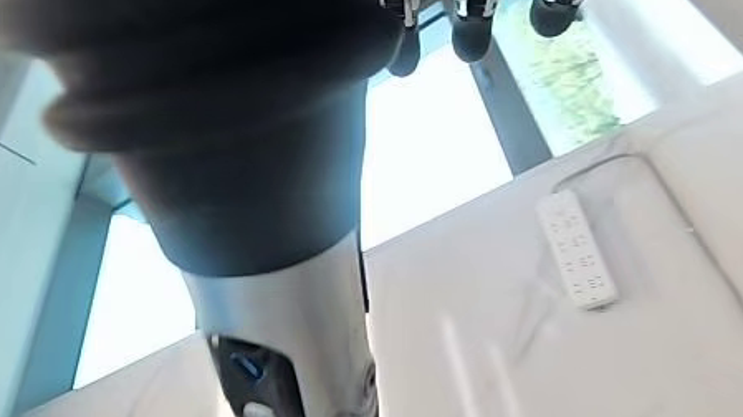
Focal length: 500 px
Could a parallel gripper set to 12 cm close around the white label? Yes or no?
Answer:
yes
The white label is how far from the camera?
Answer:
approx. 83.1 cm
How long is the white label physically?
Answer:
approx. 21.7 cm
